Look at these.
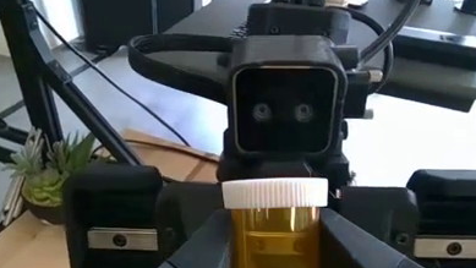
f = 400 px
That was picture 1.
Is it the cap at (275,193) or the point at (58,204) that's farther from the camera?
point at (58,204)
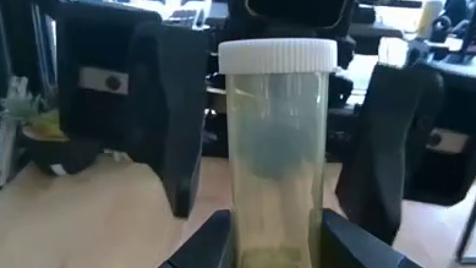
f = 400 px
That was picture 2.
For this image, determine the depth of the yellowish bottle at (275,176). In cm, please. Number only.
8.8
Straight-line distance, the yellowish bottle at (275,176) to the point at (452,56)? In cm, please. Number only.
232.8
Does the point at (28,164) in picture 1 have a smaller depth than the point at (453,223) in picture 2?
no
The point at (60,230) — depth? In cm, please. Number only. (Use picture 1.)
57.3
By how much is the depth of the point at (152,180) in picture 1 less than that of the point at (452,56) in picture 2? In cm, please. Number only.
193.3
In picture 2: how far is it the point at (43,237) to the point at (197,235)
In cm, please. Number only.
37.3
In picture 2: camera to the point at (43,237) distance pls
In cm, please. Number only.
39.6
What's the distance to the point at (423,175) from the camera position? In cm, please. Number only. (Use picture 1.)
15.5
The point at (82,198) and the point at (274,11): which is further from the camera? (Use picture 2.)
point at (82,198)
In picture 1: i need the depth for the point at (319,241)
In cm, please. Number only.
9.3
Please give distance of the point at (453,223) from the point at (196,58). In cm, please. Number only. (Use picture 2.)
44.3
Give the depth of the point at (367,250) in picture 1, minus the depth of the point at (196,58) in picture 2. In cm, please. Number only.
-6.4
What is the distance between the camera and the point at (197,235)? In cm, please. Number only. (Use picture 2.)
8.6
